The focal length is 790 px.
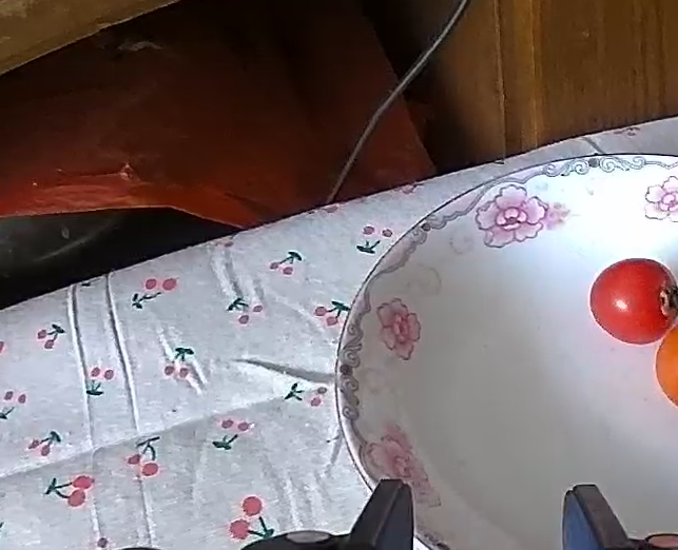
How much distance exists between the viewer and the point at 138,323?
29.8 cm

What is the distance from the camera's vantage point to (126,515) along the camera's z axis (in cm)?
24.2

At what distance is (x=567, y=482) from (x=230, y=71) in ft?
0.860

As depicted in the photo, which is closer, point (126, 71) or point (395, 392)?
point (395, 392)

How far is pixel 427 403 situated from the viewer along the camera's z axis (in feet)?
0.787

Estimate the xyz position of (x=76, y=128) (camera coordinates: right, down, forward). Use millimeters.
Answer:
(-121, -67, 340)

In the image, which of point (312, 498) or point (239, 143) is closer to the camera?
point (312, 498)

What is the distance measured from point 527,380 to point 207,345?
11.8cm

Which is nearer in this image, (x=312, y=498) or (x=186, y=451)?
(x=312, y=498)

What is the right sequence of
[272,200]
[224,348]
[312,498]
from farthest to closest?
[272,200], [224,348], [312,498]

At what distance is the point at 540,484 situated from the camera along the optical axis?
215mm

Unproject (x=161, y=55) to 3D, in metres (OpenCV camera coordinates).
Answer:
(-0.089, -0.106, 0.367)

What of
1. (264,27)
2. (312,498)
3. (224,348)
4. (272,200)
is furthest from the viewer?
(264,27)

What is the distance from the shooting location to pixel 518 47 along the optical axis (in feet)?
1.056

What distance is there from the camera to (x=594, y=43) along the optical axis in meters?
0.313

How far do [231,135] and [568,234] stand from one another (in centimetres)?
16.3

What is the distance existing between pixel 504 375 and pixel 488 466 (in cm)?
3.7

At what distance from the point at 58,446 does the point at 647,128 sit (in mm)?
277

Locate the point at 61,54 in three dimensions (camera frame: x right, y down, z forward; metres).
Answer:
(-0.147, -0.114, 0.380)

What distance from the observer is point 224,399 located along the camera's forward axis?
0.272 meters

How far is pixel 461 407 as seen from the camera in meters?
0.240

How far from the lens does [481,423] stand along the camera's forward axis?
0.236 meters

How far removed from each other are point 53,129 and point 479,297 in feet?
0.688
